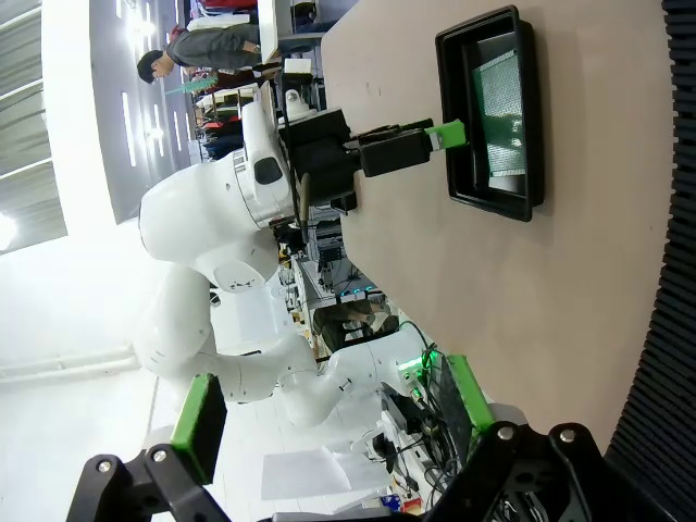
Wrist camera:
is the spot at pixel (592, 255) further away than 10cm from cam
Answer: Yep
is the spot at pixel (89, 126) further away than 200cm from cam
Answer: Yep
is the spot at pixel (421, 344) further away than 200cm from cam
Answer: Nope
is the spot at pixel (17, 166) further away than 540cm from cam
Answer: Nope
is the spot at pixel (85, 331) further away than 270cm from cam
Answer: Yep
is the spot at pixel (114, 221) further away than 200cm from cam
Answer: Yep
